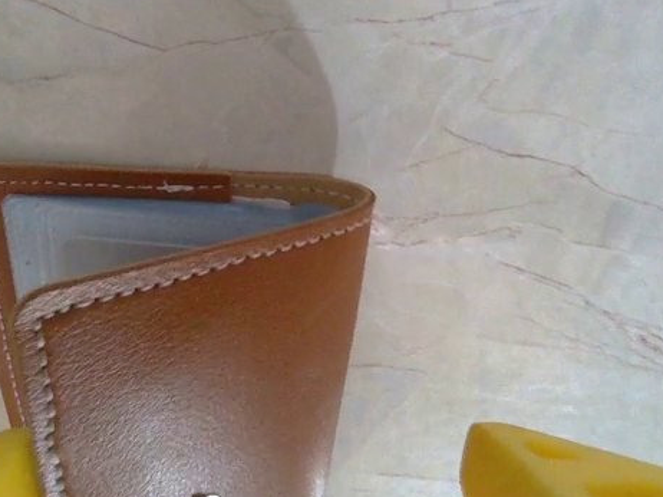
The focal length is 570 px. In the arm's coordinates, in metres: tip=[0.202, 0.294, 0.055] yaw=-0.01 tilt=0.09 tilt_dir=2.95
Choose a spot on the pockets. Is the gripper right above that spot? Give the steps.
Pockets: pixel (128, 233)
Spot straight below the gripper: (260, 429)
Offset right in the picture ≈ -0.029 m
Offset up in the picture ≈ 0.023 m
Picture right, in the arm's axes = (cos(yaw), sin(yaw)) = (cos(-0.01), sin(-0.01)) = (1.000, -0.010)
Picture up, in the arm's axes = (-sin(yaw), cos(yaw)) = (0.010, 1.000)
Move = offset right × picture right + offset up × picture up = -0.029 × (1.000, -0.010) + 0.023 × (0.010, 1.000) = (-0.029, 0.023) m
Target = tip + move = (0.202, 0.294) + (-0.029, 0.023) = (0.173, 0.317) m
Distance to move = √((-0.029)² + 0.023²) = 0.037 m
Lined up (within 0.02 m)? 0.037 ≥ 0.02, so no
